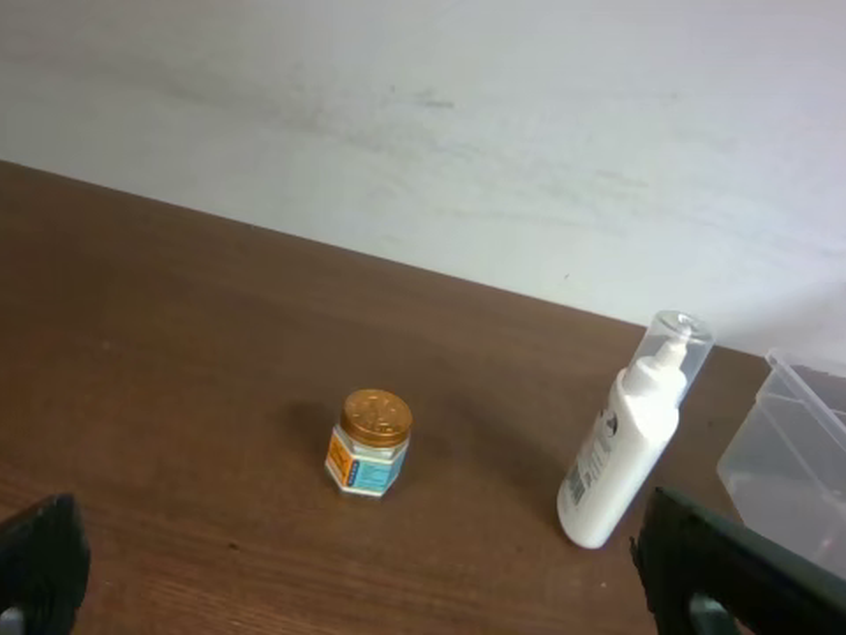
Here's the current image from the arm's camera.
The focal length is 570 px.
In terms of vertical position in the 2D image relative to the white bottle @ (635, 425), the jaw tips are further down.
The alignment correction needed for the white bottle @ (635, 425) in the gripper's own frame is 0.131 m to the right and 0.099 m down.
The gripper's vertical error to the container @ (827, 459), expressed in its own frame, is 0.132 m down.
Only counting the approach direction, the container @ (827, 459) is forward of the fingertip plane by 0.173 m.
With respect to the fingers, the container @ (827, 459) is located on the right.
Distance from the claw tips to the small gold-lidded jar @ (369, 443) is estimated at 0.210 m.
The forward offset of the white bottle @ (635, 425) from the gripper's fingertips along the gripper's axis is 0.158 m.
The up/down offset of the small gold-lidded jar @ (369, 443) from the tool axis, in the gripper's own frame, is 0.120 m down.
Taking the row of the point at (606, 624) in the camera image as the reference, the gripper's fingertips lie above it.
